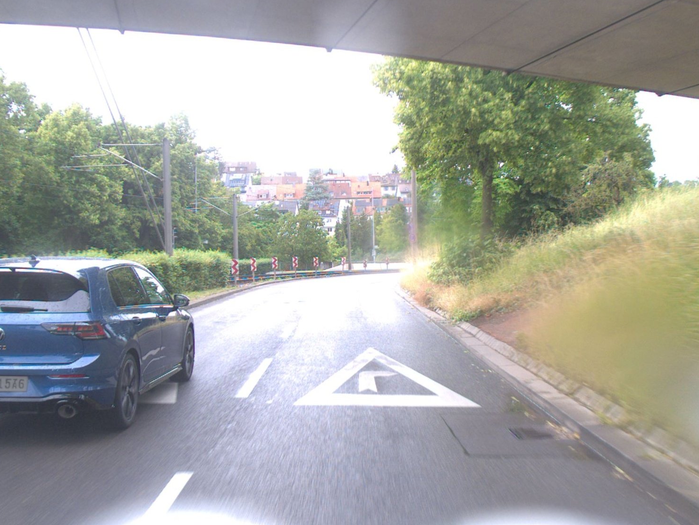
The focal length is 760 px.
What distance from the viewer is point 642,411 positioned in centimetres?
639

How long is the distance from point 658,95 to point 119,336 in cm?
1408

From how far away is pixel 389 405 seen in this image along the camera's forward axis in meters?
8.24

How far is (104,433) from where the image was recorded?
19.9 ft

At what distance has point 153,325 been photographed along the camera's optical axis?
753 centimetres

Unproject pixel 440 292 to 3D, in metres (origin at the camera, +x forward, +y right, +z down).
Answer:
(19.94, 2.38, 0.74)

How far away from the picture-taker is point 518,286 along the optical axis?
15852 millimetres

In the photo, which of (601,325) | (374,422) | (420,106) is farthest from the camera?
(420,106)

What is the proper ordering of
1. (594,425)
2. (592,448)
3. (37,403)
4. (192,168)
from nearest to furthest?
(37,403) → (592,448) → (594,425) → (192,168)

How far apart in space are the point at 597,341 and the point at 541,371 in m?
1.12

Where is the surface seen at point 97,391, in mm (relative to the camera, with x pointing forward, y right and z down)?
(5851, -1914, 933)

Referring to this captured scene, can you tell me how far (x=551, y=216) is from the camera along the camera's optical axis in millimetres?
43855

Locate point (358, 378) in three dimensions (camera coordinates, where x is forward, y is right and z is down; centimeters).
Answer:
(982, 12, 142)

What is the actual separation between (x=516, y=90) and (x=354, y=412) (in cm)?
1434

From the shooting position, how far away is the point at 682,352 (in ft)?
19.3

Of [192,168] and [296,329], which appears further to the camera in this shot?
[192,168]

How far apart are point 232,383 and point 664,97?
38.9 feet

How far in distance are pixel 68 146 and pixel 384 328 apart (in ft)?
146

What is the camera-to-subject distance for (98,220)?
55.3 m

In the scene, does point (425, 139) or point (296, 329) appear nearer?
point (296, 329)

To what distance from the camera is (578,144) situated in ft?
66.2

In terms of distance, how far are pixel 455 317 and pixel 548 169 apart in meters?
5.37

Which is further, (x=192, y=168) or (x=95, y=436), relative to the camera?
(x=192, y=168)
